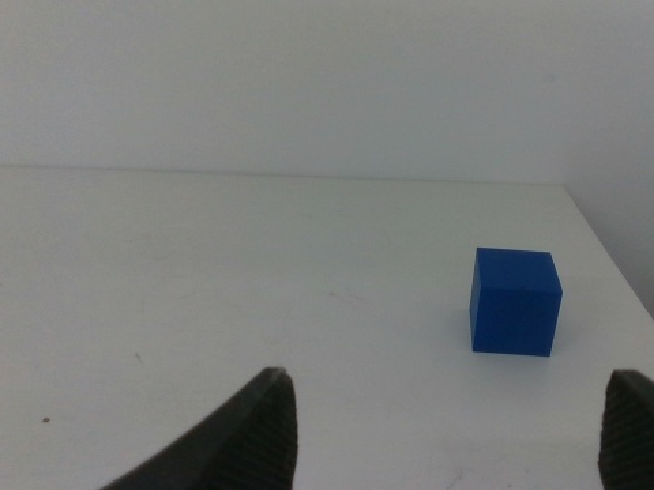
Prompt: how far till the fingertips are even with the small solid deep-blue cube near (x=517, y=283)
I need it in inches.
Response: 10 inches

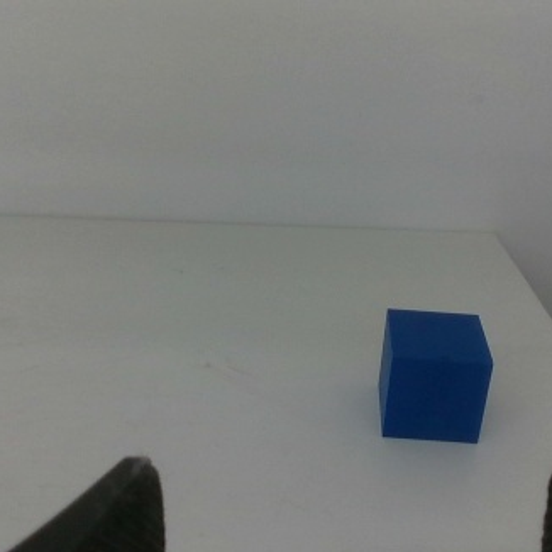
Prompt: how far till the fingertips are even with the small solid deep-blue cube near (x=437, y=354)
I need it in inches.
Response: 10 inches

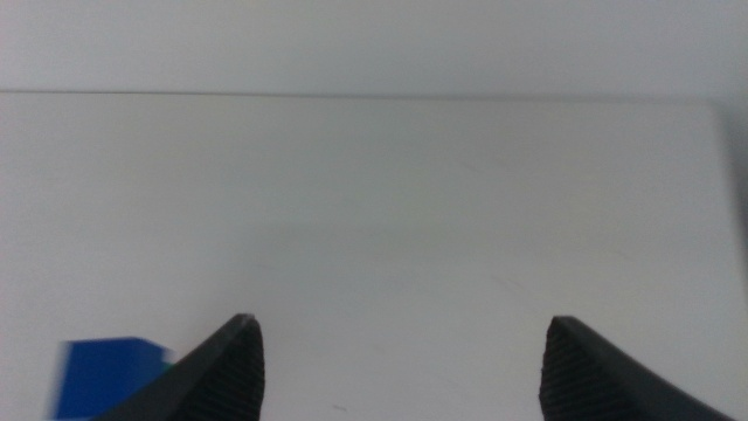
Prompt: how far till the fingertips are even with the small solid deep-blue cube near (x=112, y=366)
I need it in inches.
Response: 8 inches

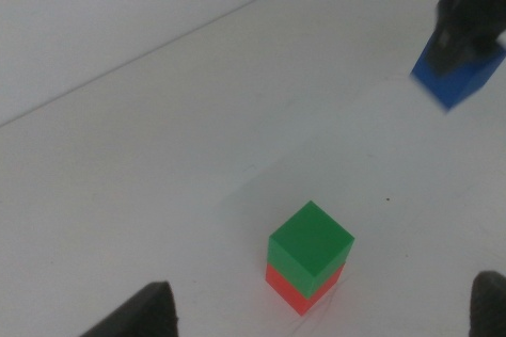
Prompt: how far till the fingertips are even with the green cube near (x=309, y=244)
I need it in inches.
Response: 9 inches

